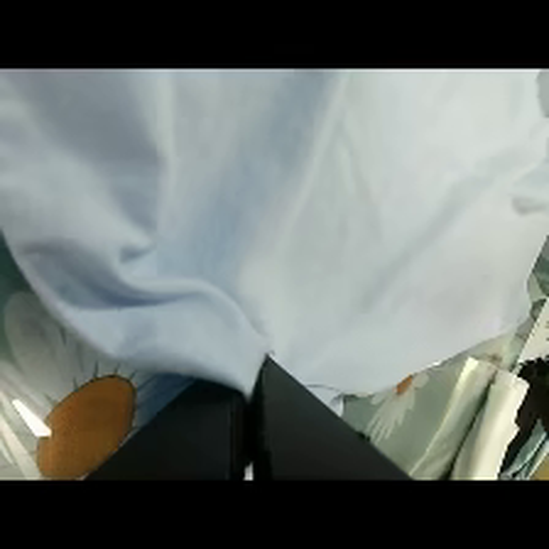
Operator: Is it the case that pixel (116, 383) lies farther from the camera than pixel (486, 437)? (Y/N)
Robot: N.
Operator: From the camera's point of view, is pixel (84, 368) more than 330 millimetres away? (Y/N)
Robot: N.
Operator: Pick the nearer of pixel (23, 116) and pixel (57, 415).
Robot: The closer one is pixel (23, 116).
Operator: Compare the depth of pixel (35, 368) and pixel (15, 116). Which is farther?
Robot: Probably pixel (35, 368).
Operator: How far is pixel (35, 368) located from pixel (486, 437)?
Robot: Approximately 723 millimetres.
